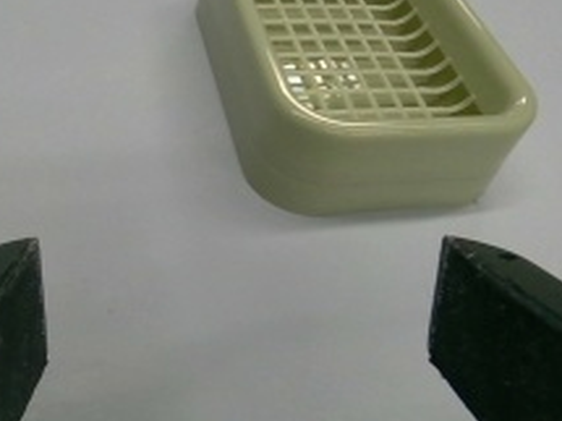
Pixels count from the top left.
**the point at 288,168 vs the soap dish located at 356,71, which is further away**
the soap dish located at 356,71

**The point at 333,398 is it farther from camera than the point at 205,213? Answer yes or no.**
no

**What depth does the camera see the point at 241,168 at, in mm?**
187 millimeters

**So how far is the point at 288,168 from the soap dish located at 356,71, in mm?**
54 millimeters

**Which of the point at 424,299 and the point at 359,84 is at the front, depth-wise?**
the point at 424,299

